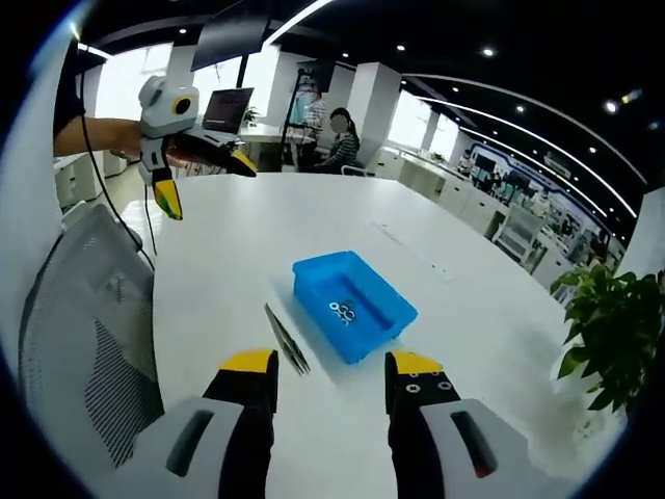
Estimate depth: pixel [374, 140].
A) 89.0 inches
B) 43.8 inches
A
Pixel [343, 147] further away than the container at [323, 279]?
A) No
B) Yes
B
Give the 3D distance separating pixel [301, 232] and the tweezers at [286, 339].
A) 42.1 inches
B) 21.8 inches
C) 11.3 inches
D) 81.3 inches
C
